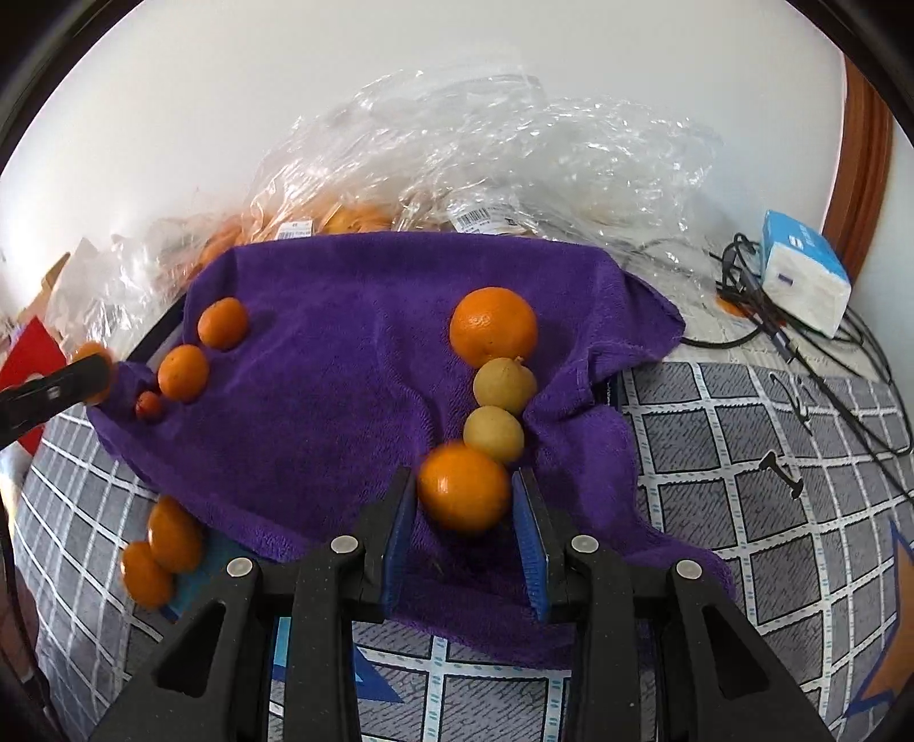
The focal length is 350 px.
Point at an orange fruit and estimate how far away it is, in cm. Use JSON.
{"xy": [493, 323], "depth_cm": 15.4}
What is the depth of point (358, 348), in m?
0.198
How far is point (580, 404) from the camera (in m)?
0.136
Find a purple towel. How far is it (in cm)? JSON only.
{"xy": [344, 382], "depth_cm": 18.2}
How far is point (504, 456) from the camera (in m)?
0.129
